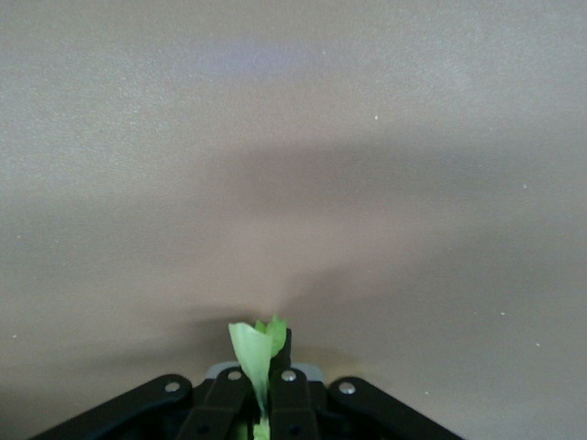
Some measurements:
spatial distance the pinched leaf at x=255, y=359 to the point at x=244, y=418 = 0.8 in
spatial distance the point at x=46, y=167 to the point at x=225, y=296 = 3.6 in
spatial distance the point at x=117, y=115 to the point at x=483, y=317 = 7.6 in
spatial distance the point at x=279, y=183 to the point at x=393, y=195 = 2.0 in
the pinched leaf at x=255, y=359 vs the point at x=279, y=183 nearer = the pinched leaf at x=255, y=359
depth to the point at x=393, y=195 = 6.3 in
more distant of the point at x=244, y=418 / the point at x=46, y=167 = the point at x=46, y=167
